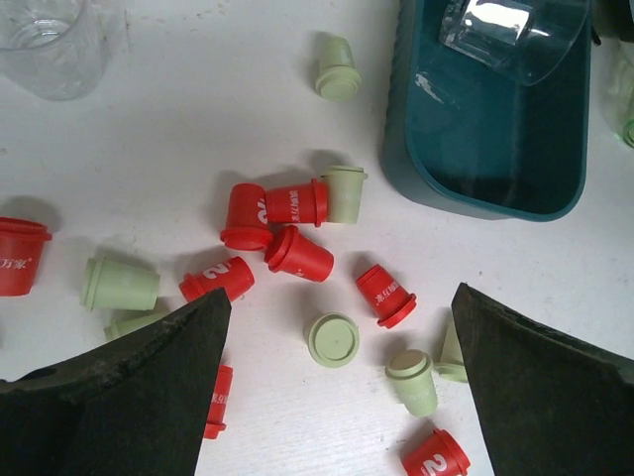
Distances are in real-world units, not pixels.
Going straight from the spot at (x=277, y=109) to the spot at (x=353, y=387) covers 22.5 cm.
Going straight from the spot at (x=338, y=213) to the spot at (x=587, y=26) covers 26.7 cm.
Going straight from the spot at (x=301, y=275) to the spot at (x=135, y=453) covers 20.2 cm.
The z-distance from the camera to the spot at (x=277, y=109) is 30.8 cm.
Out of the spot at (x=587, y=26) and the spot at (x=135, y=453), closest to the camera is the spot at (x=135, y=453).
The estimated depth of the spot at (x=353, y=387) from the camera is 30.0 cm.
